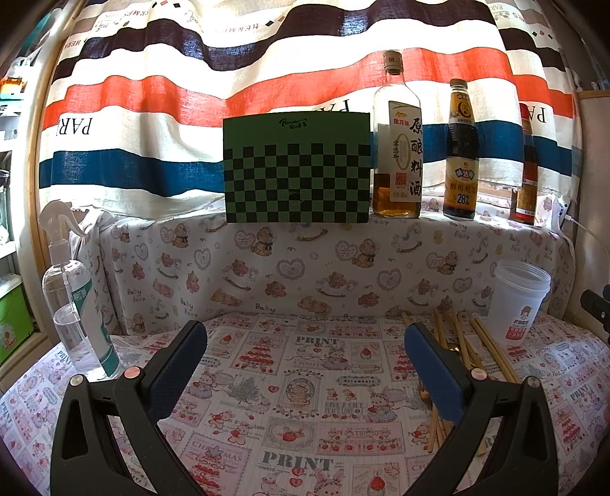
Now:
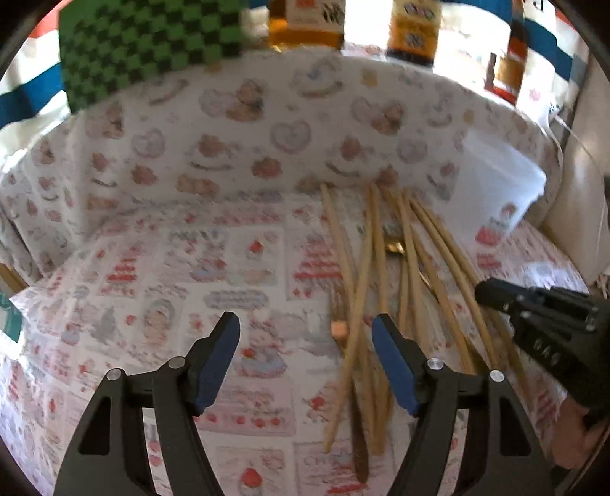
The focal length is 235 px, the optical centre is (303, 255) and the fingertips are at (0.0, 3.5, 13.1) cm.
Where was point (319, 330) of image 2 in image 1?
[413, 396]
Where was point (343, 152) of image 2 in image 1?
[419, 289]
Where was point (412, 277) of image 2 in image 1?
[465, 364]
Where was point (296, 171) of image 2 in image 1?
[388, 303]
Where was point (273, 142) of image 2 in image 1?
[378, 283]
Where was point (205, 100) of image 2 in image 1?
[338, 247]
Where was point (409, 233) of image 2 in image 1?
[462, 339]
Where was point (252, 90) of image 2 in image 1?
[369, 246]
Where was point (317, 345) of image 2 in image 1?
[413, 404]
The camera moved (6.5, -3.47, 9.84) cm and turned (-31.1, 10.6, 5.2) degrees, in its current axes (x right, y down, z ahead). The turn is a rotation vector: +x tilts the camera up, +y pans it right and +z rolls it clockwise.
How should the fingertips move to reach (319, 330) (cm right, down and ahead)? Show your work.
Same point in image 1: (413, 396)
Lens distortion: too large to triangulate
Depth ~ 14.2 cm
Right of the camera ~ 1.0 cm
Down from the camera ~ 4.7 cm
Offset = (right, down, depth) - fingertips = (1.0, 4.7, 14.2) - (0.0, 3.5, 13.1) = (1.0, 1.2, 1.1) cm
Would closing now pinch that exact spot? maybe
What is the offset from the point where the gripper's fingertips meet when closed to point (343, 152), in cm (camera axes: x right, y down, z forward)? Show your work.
Same point in image 1: (419, 289)
Lens distortion: too large to triangulate
Depth ~ 21.2 cm
Right of the camera ~ 3.9 cm
Down from the camera ~ -10.0 cm
Offset = (right, down, depth) - fingertips = (3.9, -10.0, 21.2) - (0.0, 3.5, 13.1) = (3.9, -13.5, 8.1) cm
Would closing now pinch that exact spot? no
